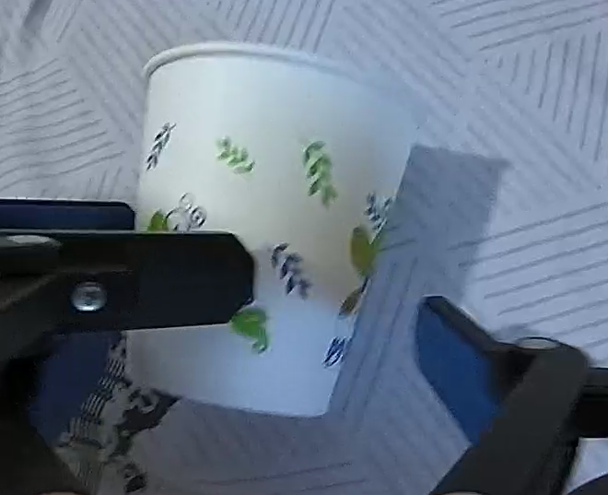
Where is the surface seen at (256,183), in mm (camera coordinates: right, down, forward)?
(-10, -14, 149)

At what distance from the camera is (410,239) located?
0.20 meters

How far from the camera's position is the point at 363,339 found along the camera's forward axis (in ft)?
0.65

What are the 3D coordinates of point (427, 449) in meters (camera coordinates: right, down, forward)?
(0.035, 0.058, 0.187)

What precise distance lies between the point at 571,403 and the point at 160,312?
0.219 feet

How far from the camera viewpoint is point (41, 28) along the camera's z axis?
0.25 meters

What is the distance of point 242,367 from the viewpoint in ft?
0.49

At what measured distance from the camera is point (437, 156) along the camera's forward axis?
0.676 feet

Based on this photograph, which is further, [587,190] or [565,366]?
[587,190]

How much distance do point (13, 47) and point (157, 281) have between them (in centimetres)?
18.9

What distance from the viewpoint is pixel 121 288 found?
105mm

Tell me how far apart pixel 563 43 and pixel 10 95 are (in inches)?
8.07

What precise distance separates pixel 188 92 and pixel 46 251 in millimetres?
68

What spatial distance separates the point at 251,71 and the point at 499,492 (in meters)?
0.11

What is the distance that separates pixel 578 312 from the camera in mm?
187

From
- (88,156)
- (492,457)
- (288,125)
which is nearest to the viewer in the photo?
(492,457)

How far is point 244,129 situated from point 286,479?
10.4cm

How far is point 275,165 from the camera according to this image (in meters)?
0.15

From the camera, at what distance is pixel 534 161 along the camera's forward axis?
199 mm

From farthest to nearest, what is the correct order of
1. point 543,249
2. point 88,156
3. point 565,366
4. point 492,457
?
point 88,156, point 543,249, point 565,366, point 492,457

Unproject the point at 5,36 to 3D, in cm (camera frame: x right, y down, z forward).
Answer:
(-12.3, -8.5, 25.3)

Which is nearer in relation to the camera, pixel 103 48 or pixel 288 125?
pixel 288 125

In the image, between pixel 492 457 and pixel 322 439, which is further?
pixel 322 439
